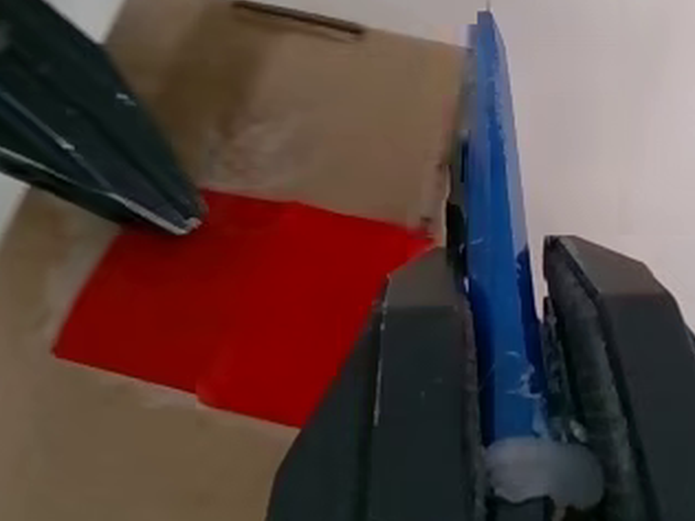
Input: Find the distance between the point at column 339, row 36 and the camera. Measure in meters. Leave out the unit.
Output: 0.199
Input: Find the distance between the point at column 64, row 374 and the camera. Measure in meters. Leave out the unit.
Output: 0.173
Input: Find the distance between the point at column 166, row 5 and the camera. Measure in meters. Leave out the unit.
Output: 0.208
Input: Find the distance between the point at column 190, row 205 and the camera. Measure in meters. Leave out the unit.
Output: 0.179
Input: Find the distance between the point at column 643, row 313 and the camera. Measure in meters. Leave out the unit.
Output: 0.072
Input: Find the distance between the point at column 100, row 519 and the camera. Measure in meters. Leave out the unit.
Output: 0.161
